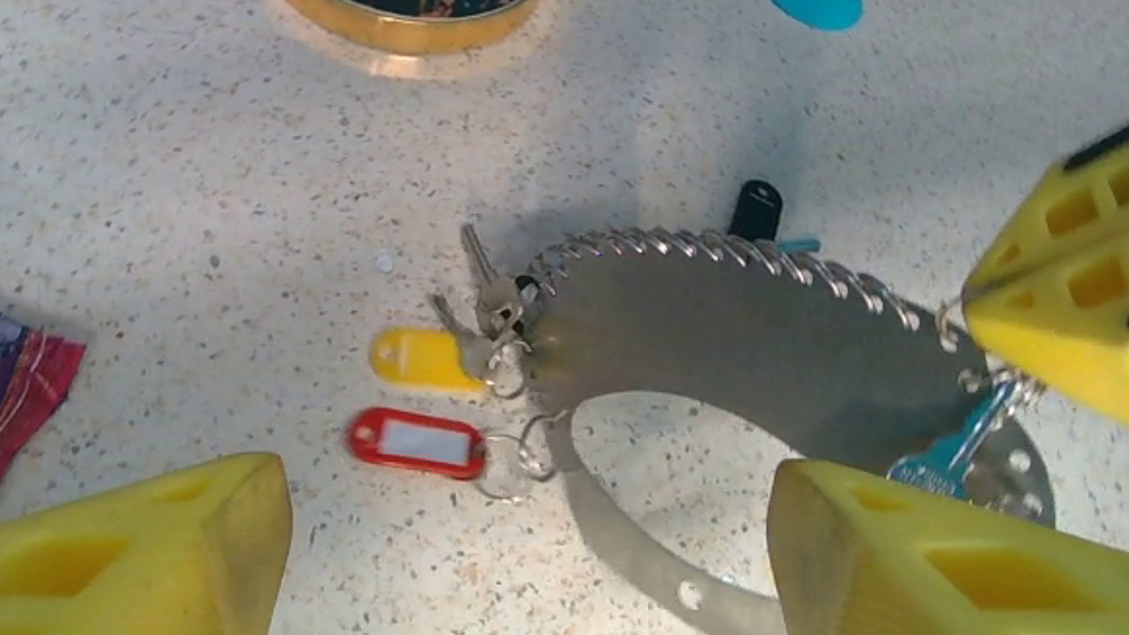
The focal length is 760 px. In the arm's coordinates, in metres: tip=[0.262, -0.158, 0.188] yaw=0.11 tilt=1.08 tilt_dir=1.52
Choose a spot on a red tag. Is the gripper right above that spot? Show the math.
Red tag: pixel (414, 441)
Going straight down, the gripper lands at: (370, 629)
Offset right in the picture ≈ 0.009 m
Offset up in the picture ≈ 0.059 m
Picture right, in the arm's axes = (cos(yaw), sin(yaw)) = (cos(0.11), sin(0.11)) = (0.994, 0.110)
Picture up, in the arm's axes = (-sin(yaw), cos(yaw)) = (-0.110, 0.994)
Move = offset right × picture right + offset up × picture up = 0.009 × (0.994, 0.110) + 0.059 × (-0.110, 0.994) = (0.002, 0.060) m
New position = tip + move = (0.262, -0.158) + (0.002, 0.060) = (0.264, -0.098) m
Distance to move = √(0.002² + 0.060²) = 0.060 m
Lined up (within 0.02 m)? 0.060 ≥ 0.02, so no
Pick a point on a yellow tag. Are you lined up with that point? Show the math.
Yellow tag: pixel (425, 358)
Going straight down, the gripper lands at: (370, 629)
Offset right in the picture ≈ 0.011 m
Offset up in the picture ≈ 0.091 m
Picture right, in the arm's axes = (cos(yaw), sin(yaw)) = (cos(0.11), sin(0.11)) = (0.994, 0.110)
Picture up, in the arm's axes = (-sin(yaw), cos(yaw)) = (-0.110, 0.994)
Move = offset right × picture right + offset up × picture up = 0.011 × (0.994, 0.110) + 0.091 × (-0.110, 0.994) = (0.001, 0.092) m
New position = tip + move = (0.262, -0.158) + (0.001, 0.092) = (0.263, -0.066) m
Distance to move = √(0.001² + 0.092²) = 0.092 m
Lined up (within 0.02 m)? 0.092 ≥ 0.02, so no
